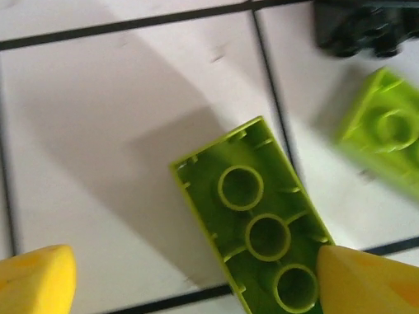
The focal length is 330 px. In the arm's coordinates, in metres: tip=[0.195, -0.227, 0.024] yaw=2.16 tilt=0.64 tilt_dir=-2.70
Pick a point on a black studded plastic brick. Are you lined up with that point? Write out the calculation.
Black studded plastic brick: pixel (378, 0)
Where the gripper would land, going straight down: (188, 252)
Gap right in the picture ≈ 0.053 m
Gap up in the picture ≈ 0.075 m
Picture right, in the arm's axes = (cos(yaw), sin(yaw)) = (cos(2.16), sin(2.16)) = (-0.556, 0.831)
Picture up, in the arm's axes = (-sin(yaw), cos(yaw)) = (-0.831, -0.556)
Move = gap right × picture right + gap up × picture up = 0.053 × (-0.556, 0.831) + 0.075 × (-0.831, -0.556) = (-0.092, 0.002) m
Target = tip + move = (0.195, -0.227) + (-0.092, 0.002) = (0.103, -0.225) m
Distance to move = √((-0.092)² + 0.002²) = 0.092 m
Lined up (within 0.02 m)? 0.092 ≥ 0.02, so no
